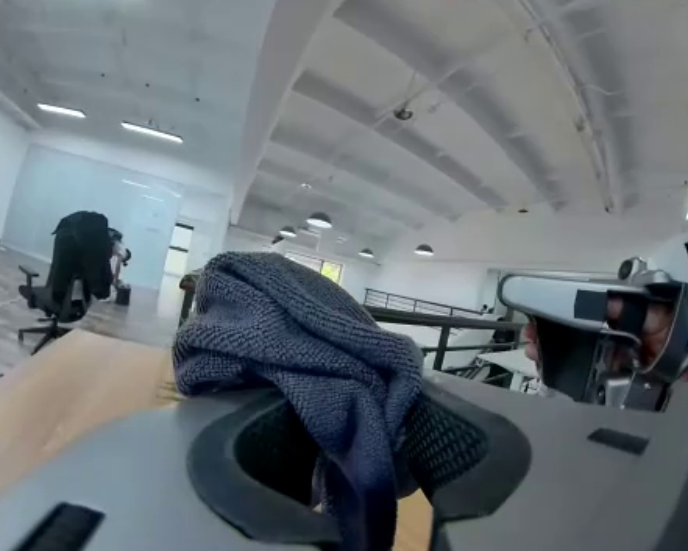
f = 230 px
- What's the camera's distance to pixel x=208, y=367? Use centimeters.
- 8.0cm
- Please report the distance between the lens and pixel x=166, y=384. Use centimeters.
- 54.6cm
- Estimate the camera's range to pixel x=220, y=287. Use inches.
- 3.5in
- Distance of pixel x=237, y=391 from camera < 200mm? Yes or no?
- yes
